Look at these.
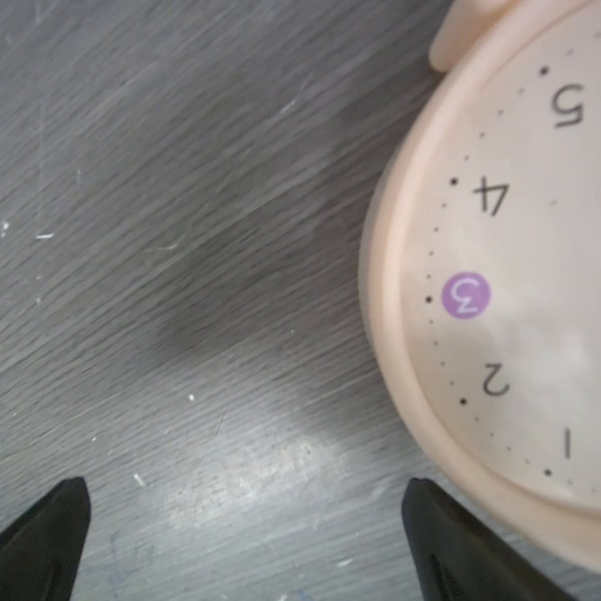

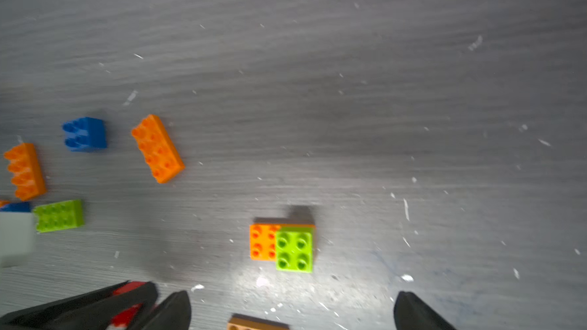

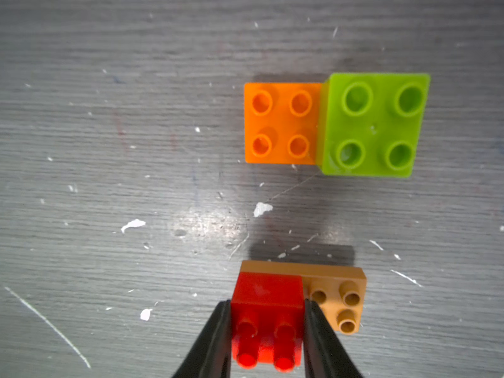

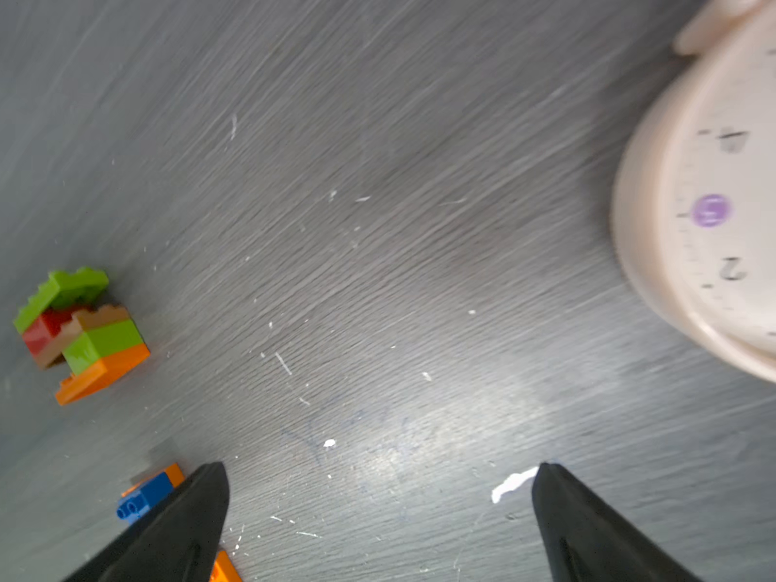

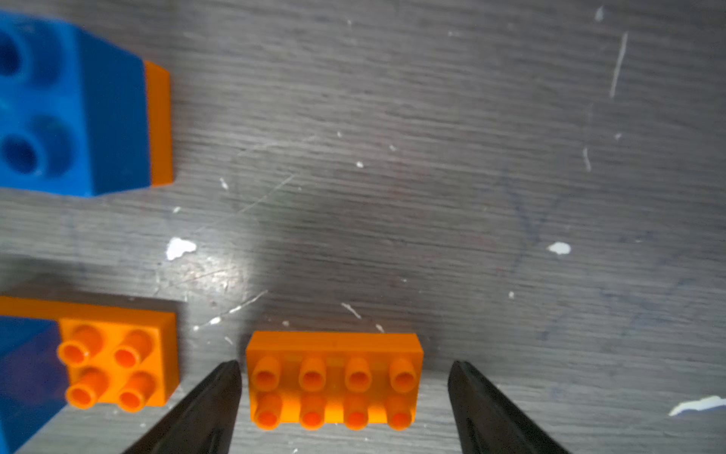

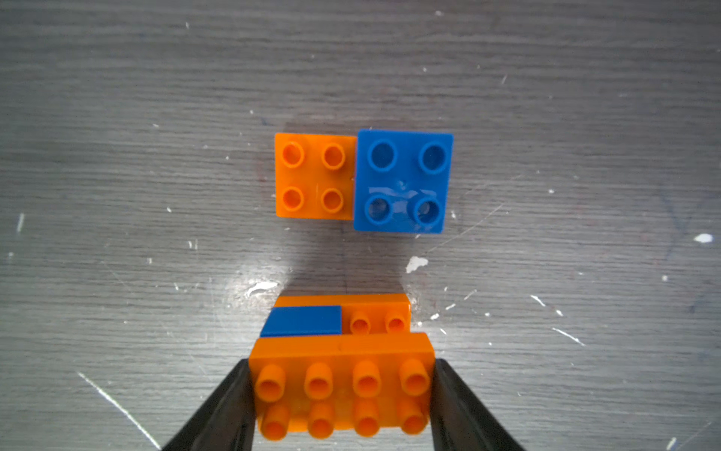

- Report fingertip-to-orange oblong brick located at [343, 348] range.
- 1.6 cm
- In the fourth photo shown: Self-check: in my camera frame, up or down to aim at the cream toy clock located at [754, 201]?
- Up
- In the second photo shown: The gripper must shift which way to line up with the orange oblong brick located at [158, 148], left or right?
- Left
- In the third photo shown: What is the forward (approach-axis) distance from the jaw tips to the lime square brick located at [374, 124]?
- 0.8 cm
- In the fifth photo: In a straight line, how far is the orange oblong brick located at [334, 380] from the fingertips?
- 0.9 cm
